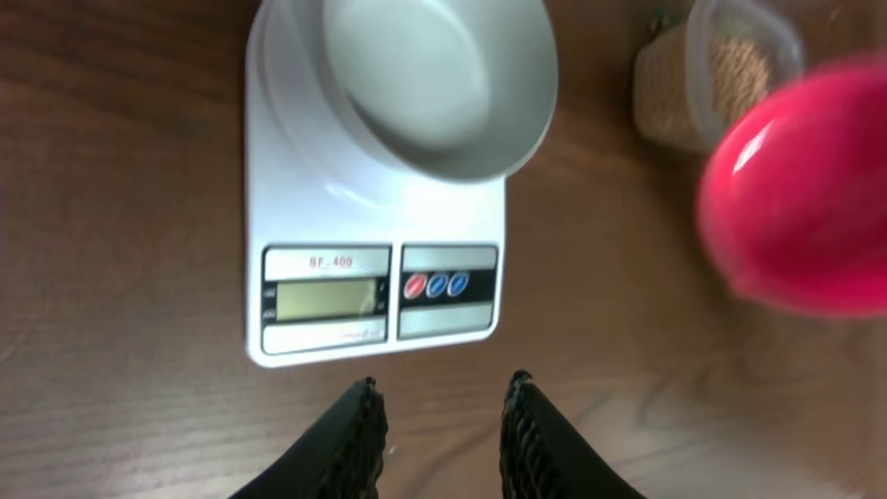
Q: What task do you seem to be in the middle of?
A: Probably weighing food or grains
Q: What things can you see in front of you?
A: Kitchen scale, pale bowl, clear container of tan grains, shiny pinkish-red object, wooden table
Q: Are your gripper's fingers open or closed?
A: They are open, with a gap between them.
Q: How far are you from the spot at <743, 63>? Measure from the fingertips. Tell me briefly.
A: It's 17.3 in.
